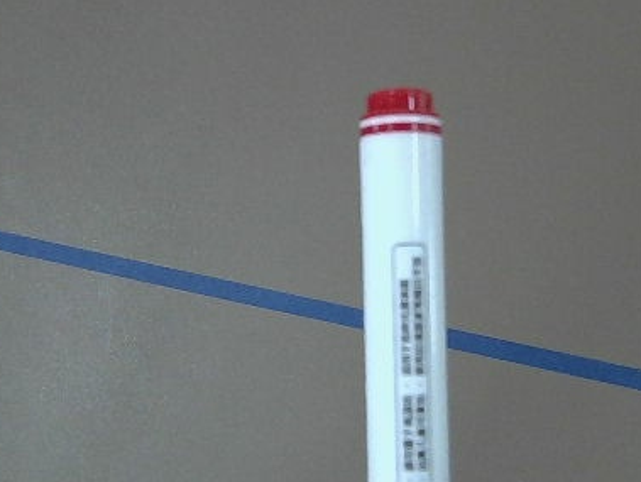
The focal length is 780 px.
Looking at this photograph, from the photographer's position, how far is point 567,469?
1.269ft

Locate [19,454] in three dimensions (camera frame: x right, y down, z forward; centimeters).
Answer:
(-16.7, 11.9, 44.9)

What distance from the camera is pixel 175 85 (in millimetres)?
379

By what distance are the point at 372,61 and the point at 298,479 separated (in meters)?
0.219

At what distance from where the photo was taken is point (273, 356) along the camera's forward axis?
403 mm

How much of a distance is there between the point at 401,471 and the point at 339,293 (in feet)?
0.859

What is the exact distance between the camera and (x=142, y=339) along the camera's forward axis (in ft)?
1.363

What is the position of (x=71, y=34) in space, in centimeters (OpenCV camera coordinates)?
(-12.0, -10.0, 38.3)

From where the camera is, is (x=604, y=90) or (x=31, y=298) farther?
(x=31, y=298)

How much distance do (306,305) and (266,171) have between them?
0.070 m

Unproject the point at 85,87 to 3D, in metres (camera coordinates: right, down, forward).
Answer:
(-0.115, -0.076, 0.388)

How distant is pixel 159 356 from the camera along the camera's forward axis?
16.38 inches

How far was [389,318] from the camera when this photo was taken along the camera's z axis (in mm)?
126

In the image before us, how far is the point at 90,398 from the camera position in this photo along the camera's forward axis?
0.430 metres

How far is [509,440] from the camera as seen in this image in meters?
0.389

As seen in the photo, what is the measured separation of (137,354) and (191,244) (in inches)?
2.72

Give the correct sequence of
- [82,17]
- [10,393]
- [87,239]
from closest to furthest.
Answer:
[82,17]
[87,239]
[10,393]

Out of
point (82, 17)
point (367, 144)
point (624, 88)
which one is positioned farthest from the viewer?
point (82, 17)

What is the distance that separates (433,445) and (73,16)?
321 millimetres

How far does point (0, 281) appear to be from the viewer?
424mm

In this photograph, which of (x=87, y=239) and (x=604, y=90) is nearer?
(x=604, y=90)

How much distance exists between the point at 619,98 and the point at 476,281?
106 mm

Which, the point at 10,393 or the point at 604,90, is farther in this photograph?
the point at 10,393
